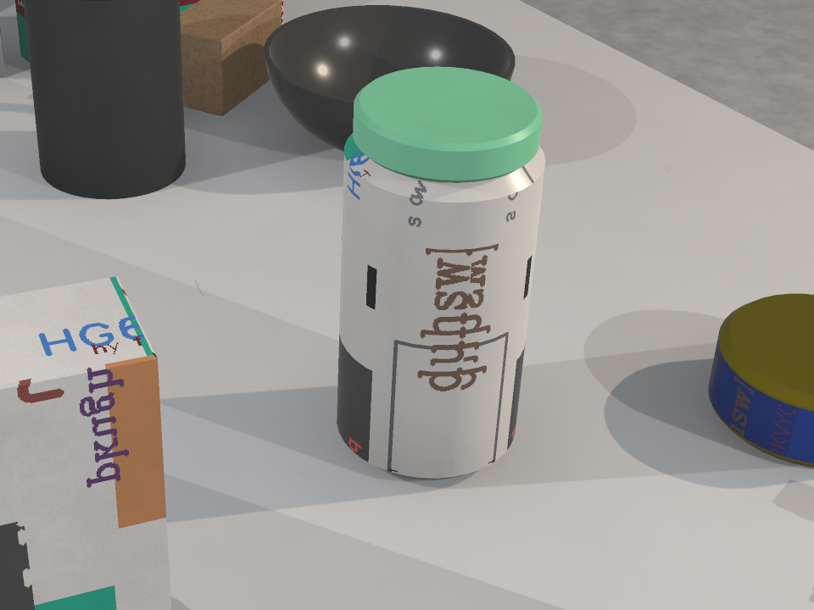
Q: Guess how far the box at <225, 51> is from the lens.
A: 81.4 cm
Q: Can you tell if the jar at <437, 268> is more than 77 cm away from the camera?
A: no
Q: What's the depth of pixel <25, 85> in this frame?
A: 85.5 cm
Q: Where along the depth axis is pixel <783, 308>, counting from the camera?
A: 62.4 cm
